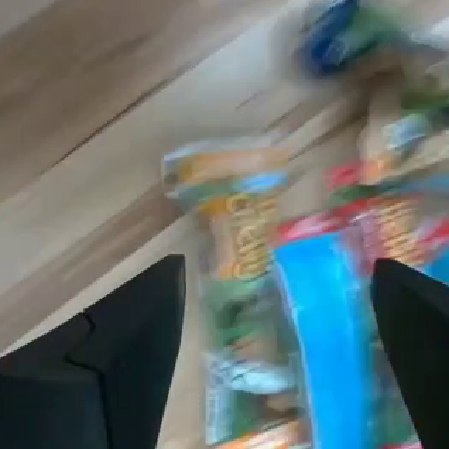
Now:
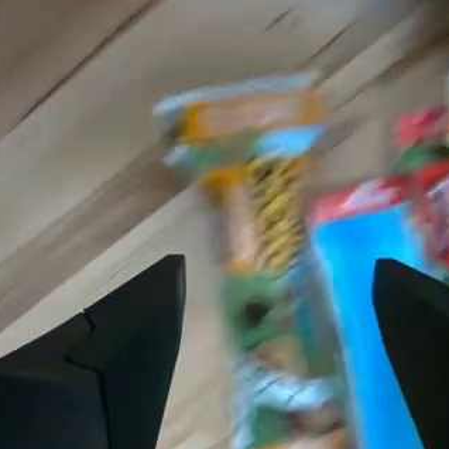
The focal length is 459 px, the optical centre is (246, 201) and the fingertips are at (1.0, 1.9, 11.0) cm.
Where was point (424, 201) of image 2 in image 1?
[349, 226]
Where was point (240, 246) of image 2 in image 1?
[224, 258]
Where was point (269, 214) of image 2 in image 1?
[245, 234]
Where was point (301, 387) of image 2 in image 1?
[268, 374]
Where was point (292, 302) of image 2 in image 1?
[261, 303]
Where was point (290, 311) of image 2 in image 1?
[257, 310]
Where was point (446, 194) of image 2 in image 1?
[364, 222]
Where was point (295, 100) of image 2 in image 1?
[261, 156]
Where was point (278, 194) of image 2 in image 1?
[251, 220]
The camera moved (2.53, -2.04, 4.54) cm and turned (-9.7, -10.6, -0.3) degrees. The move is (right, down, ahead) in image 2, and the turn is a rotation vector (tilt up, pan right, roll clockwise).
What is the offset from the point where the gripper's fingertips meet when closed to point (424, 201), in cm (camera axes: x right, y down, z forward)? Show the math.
In image 1: (349, 226)
Lens distortion: small
Corrected for the turn = (349, 226) rotated by (9.7, 10.6, 0.3) degrees = (444, 148)
Disparity in y = 148 - 201 = -53 px
Pixels from centre = 148 - 201 = -53 px
Depth = (focal length * move down - pixels from centre * move ahead) / disparity = (459 * (-2.04) - (-53) * 4.54) / (-53) = (-936.36 - (-240.62)) / (-53) = -695.74 / (-53) = 13.1 cm
Right of the camera = (x - centre x) * depth / focal length = (424 - 246) * 13.1 / 459 = 5.1 cm
Down from the camera = (y - centre y) * depth / focal length = (201 - 201) * 13.1 / 459 = 0.0 cm
Offset = (right, down, depth) - fingertips = (5.1, 0.0, 13.1) - (1.0, 1.9, 11.0) = (4.1, -1.9, 2.1) cm
Between the fingers? no
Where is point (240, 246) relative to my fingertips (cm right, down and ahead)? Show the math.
In image 1: (224, 258)
Lens distortion: small
Corrected for the turn = (224, 258) rotated by (9.7, 10.6, 0.3) degrees = (309, 180)
Disparity in x = 309 - 240 = 69 px
Pixels from centre = 309 - 246 = 63 px
Depth = (focal length * move right - pixels from centre * move ahead) / disparity = (459 * 2.53 - 63 * 4.54) / 69 = (1161.27 - 286.02) / 69 = 875.25 / 69 = 12.7 cm
Right of the camera = (x - centre x) * depth / focal length = (240 - 246) * 12.7 / 459 = -0.2 cm
Down from the camera = (y - centre y) * depth / focal length = (246 - 201) * 12.7 / 459 = 1.2 cm
Offset = (right, down, depth) - fingertips = (-0.2, 1.2, 12.7) - (1.0, 1.9, 11.0) = (-1.2, -0.7, 1.7) cm
Between the fingers? no
